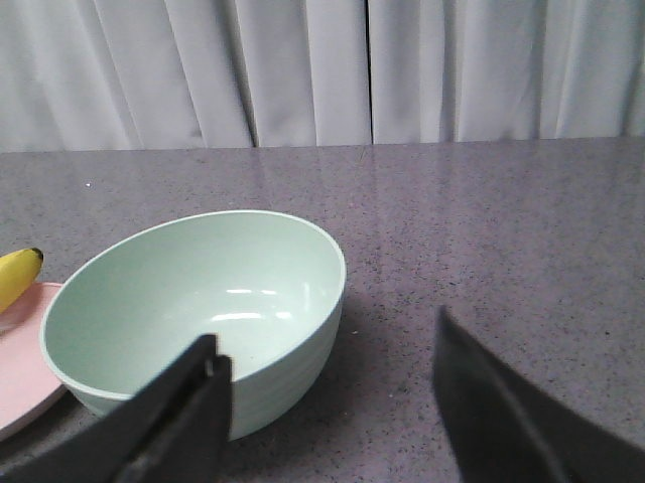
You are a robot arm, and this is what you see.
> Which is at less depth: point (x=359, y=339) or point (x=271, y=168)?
Looking at point (x=359, y=339) and point (x=271, y=168), what sits nearer the lens is point (x=359, y=339).
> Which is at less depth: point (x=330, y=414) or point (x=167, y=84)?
Looking at point (x=330, y=414) and point (x=167, y=84), what sits nearer the lens is point (x=330, y=414).
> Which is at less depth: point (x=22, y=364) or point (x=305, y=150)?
Looking at point (x=22, y=364) and point (x=305, y=150), what sits nearer the lens is point (x=22, y=364).
